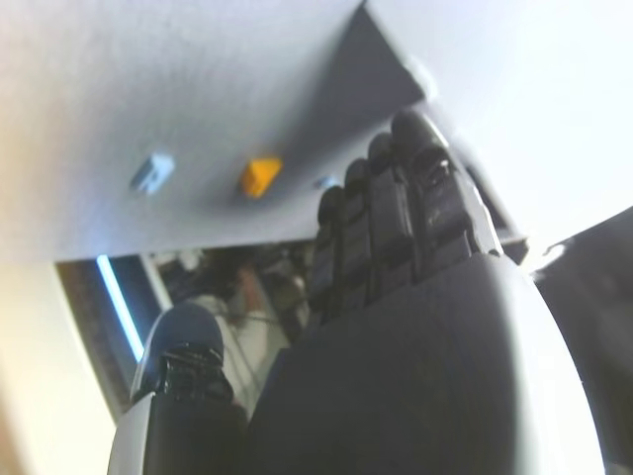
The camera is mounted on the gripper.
pixel (91, 247) to pixel (549, 207) straight line (centimeters) = 36.9
pixel (161, 221) range from camera (centimeters) = 32.5
spatial distance pixel (74, 148) to pixel (75, 77) (centimeters) = 5.5
pixel (91, 247) depth value (centimeters) = 30.8
pixel (76, 292) compared to pixel (75, 77), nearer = pixel (75, 77)
